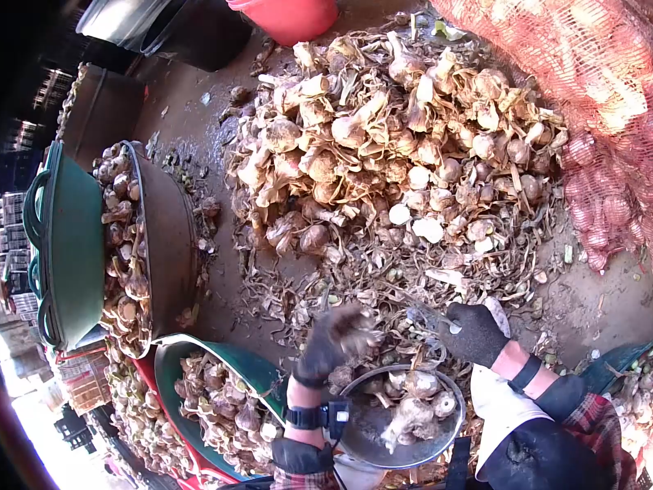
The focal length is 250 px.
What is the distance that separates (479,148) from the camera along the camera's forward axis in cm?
33.7

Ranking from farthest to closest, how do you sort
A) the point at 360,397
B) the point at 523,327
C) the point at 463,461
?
the point at 360,397
the point at 523,327
the point at 463,461

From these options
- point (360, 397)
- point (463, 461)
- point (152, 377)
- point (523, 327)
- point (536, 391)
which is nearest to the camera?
point (536, 391)

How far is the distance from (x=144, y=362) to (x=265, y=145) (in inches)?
27.39

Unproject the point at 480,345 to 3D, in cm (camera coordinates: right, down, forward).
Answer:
(20.2, 13.5, 27.0)

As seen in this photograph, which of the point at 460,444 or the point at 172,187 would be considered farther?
the point at 172,187

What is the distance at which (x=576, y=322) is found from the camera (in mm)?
324

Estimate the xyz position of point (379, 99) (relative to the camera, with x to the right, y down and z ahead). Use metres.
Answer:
(0.071, -0.215, 0.320)

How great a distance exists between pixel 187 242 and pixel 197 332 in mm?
325

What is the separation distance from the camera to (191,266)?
25.16 inches

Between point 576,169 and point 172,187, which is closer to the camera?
point 576,169

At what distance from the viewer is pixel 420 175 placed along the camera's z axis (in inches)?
16.29

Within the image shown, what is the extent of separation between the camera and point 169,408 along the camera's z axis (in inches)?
22.15

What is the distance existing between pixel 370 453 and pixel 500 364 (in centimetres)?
39.4

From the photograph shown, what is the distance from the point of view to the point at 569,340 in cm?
33.0

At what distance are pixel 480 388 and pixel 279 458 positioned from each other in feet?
1.176

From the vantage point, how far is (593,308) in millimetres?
305

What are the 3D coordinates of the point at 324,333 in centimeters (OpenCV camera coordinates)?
(-0.4, 12.1, 33.0)

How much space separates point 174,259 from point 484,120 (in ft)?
2.402

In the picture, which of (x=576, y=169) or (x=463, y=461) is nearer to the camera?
(x=463, y=461)

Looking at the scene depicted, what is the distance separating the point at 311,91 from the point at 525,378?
0.511m

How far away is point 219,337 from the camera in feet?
2.241

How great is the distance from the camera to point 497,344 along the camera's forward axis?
0.261 metres
